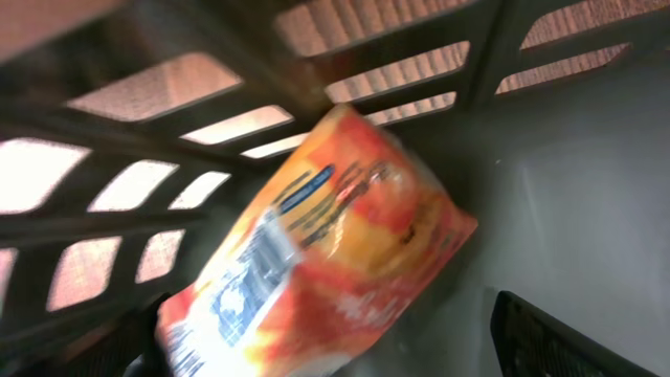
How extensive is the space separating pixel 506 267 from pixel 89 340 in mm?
109

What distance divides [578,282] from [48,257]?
5.34 inches

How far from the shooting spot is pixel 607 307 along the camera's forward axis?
0.327 feet

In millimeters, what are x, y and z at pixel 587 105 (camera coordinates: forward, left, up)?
(97, -73, 24)

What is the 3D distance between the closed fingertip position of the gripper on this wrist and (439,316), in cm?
3.9

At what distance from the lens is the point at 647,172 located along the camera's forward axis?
96 mm

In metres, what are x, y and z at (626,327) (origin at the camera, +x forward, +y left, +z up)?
(0.099, -0.085, -0.041)

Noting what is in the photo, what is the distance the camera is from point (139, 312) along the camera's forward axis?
0.257 feet

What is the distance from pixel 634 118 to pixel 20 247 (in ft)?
0.486

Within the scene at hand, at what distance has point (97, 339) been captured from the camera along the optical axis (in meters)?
0.067

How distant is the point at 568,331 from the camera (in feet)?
0.229

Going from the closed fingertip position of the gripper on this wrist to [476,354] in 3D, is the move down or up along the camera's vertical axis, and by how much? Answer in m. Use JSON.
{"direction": "down", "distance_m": 0.019}

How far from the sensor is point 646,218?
3.80 inches

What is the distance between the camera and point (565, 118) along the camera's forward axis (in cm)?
9.9

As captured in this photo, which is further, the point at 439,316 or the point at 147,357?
the point at 439,316

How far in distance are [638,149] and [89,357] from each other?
0.142 m

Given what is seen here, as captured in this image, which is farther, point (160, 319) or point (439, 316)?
point (439, 316)

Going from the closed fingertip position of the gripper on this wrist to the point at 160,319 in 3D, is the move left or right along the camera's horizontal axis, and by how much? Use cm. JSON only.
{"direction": "left", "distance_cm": 4.3}

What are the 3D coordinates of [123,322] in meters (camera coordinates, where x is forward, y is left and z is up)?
(0.073, 0.046, -0.029)

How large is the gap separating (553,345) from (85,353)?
3.56 inches

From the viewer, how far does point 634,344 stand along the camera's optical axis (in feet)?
0.323

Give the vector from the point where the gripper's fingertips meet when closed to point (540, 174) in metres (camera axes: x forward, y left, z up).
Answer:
(0.007, -0.063, 0.038)

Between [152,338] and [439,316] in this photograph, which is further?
[439,316]

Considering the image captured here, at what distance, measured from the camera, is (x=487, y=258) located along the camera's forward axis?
0.350ft

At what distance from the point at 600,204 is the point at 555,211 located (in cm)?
1.2
